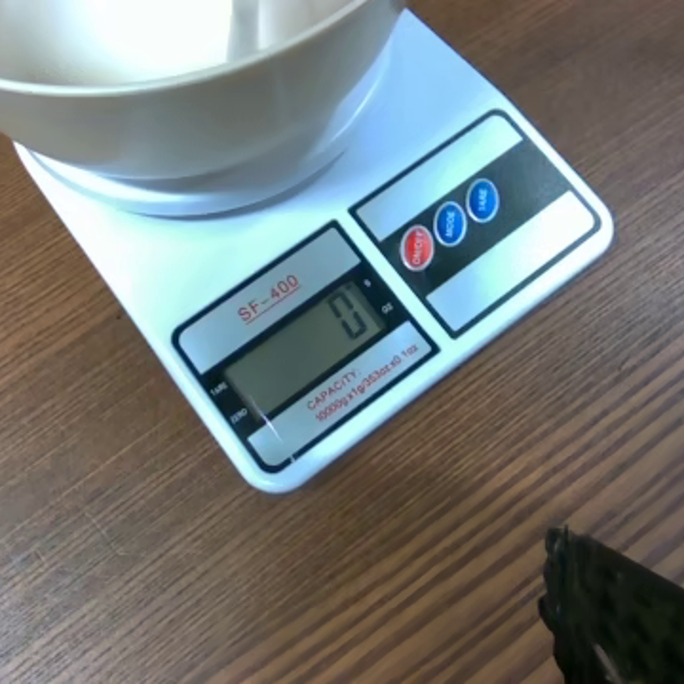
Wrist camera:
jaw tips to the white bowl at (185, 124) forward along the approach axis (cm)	8
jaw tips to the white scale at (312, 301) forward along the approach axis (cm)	12
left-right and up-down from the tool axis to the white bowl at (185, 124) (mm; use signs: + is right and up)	[-19, 55]
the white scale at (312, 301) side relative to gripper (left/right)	right
